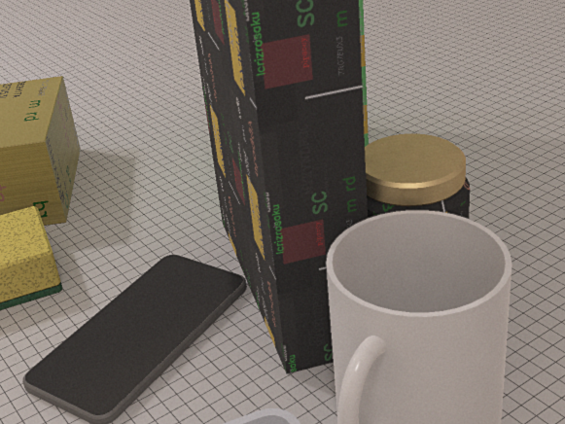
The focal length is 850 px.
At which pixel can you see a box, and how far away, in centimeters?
[27,150], 66.3 centimeters

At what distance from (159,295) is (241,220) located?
83mm

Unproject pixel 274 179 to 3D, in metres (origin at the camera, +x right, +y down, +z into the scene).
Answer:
(-0.004, -0.017, 0.453)

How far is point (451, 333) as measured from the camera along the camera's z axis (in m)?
0.40

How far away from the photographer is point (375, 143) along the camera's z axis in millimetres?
515

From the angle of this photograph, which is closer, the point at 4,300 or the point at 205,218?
the point at 4,300

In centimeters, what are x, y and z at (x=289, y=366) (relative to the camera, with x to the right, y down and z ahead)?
(0.4, 9.5, 52.3)

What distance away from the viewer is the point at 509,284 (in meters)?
0.42

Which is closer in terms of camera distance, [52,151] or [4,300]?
[4,300]

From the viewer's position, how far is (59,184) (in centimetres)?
69.5

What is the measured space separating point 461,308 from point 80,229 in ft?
1.27

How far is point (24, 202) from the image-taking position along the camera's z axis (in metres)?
0.69

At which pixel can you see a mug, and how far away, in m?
(418, 354), 0.407 m

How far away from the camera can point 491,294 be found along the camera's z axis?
404 mm

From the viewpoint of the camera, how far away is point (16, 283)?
0.60 m

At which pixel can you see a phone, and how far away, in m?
[133,338], 0.555 m

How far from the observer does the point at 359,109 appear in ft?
1.46

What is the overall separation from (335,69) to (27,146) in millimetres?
325

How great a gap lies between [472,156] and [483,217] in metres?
0.10
